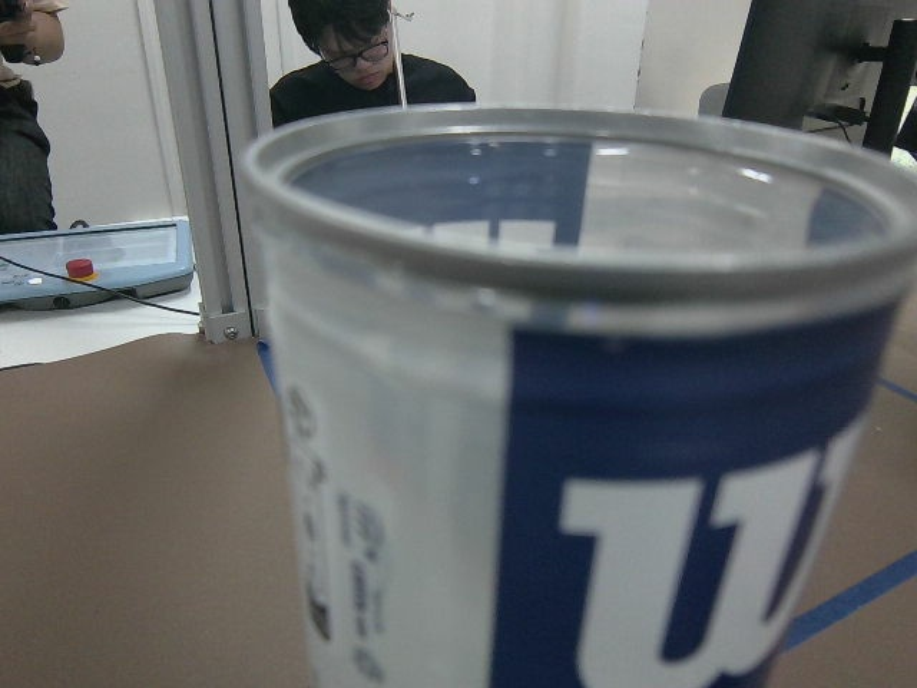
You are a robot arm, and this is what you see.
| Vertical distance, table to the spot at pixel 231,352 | 0.000 meters |
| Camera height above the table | 0.251 meters |
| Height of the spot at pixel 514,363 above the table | 0.188 meters |
